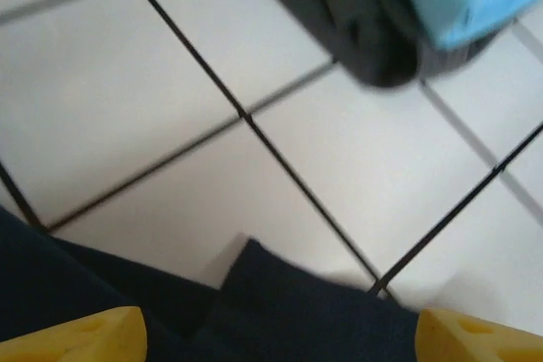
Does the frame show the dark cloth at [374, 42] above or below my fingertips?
above
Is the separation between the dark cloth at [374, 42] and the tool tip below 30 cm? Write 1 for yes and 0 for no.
1
